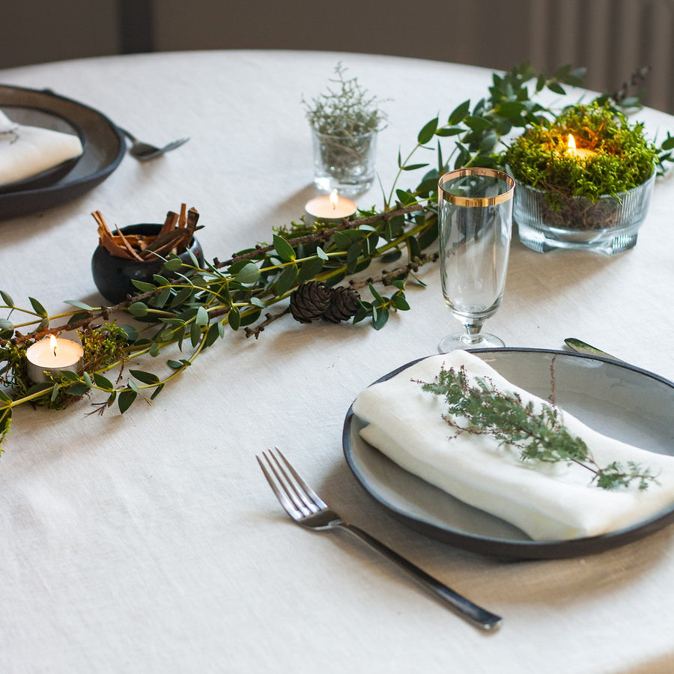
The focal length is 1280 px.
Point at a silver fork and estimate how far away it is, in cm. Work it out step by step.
Position in the image: (329, 519)
Edges: (257, 460), (496, 627)
Size in the image = √((496 - 257)² + (627 - 460)²) = 292 px
Real size ≈ 16.4 cm
Depth = focal length × real size / size in the image = 1280 × 16.4 / 292 = 71.9 cm
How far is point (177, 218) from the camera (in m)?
0.924
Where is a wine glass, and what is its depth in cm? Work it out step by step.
Position in the image: (474, 249)
Edges: (469, 347), (477, 168)
Size in the image = √((477 - 469)² + (347 - 168)²) = 179 px
Real size ≈ 11.6 cm
Depth = focal length × real size / size in the image = 1280 × 11.6 / 179 = 82.9 cm
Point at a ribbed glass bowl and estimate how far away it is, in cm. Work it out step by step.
Position in the image: (582, 219)
Edges: (517, 222), (645, 218)
Size in the image = √((645 - 517)² + (222 - 218)²) = 128 px
Real size ≈ 9.5 cm
Depth = focal length × real size / size in the image = 1280 × 9.5 / 128 = 95.0 cm
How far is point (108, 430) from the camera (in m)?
0.799
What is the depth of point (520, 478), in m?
0.690
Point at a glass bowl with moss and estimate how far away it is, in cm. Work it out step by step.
Position in the image: (582, 181)
Edges: (526, 246), (630, 124)
Size in the image = √((630 - 526)² + (246 - 124)²) = 160 px
Real size ≈ 11.9 cm
Depth = focal length × real size / size in the image = 1280 × 11.9 / 160 = 95.2 cm
